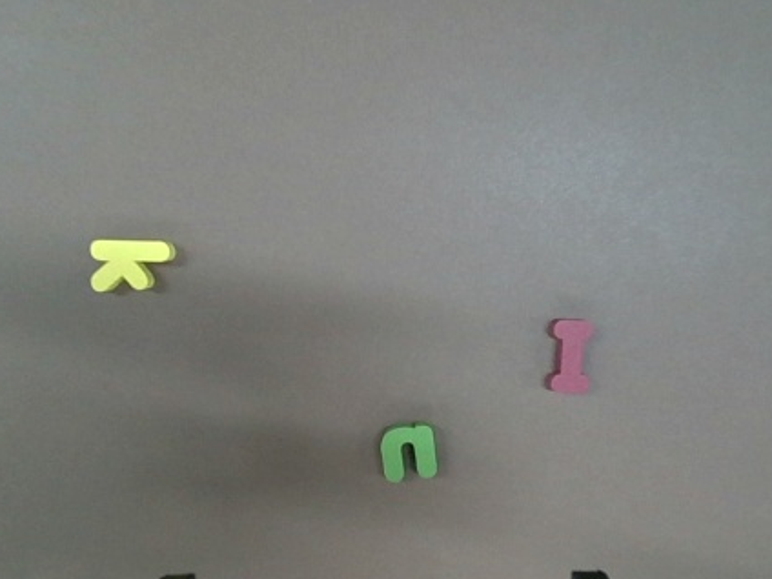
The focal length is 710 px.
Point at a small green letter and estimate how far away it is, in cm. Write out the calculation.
Location: (417, 436)
Edge pixels: (381, 456), (435, 449)
Span in the image = sqrt((435 - 381)^2 + (456 - 449)^2) = 54 px
Real span: about 2.4 cm
Distance from the camera = focal length * real span / span in the image = 710 * 2.4 / 54 = 31.6 cm
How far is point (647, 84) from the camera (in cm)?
29.4
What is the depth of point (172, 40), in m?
0.29
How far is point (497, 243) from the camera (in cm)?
30.2
